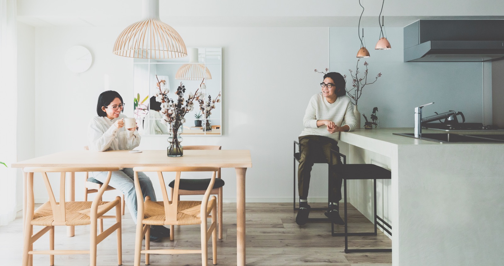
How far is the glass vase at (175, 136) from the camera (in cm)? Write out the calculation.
Edge pixels: (174, 121), (174, 156)
Actual size ~ 26.9 cm
Size in pixels = 156 - 121 = 35 px
Focal length ~ 310 px
Distance = focal length * actual size / size in pixels = 310 * 26.9 / 35 = 238.3 cm
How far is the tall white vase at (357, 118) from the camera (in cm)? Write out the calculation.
Edge pixels: (355, 104), (359, 128)
Actual size ~ 27.5 cm
Size in pixels = sqrt((359 - 355)**2 + (128 - 104)**2) = 24 px
Distance = focal length * actual size / size in pixels = 310 * 27.5 / 24 = 355.2 cm
